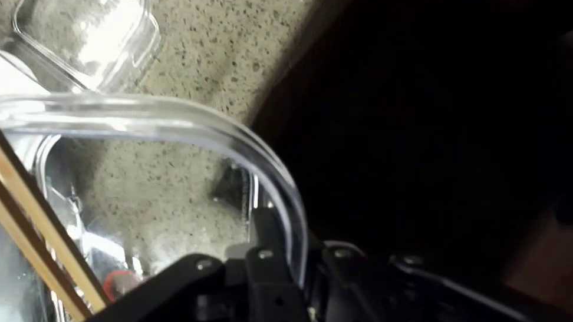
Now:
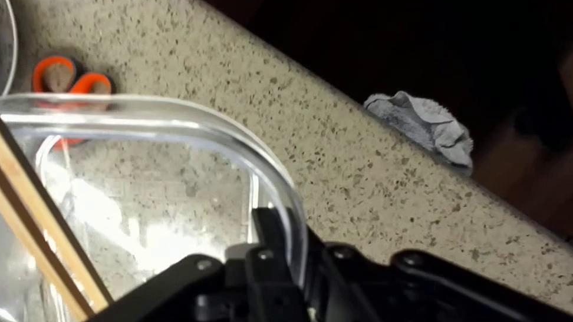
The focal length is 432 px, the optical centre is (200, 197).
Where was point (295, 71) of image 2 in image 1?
hidden
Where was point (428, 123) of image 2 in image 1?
hidden
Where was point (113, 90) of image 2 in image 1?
hidden
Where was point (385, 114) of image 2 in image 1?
hidden
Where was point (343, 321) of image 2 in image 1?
on the gripper
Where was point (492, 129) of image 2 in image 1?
[533, 223]
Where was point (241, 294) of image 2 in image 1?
on the gripper
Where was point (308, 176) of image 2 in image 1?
out of view
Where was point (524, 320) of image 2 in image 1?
on the gripper
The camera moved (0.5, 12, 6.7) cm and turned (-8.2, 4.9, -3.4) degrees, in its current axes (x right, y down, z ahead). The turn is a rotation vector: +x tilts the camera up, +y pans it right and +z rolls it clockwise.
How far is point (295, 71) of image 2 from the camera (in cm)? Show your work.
Same point in image 1: hidden, so can't triangulate
Depth by eye ≈ 34.6 cm
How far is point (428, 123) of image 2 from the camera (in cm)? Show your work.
Same point in image 1: hidden, so can't triangulate
Depth by eye ≈ 42.3 cm
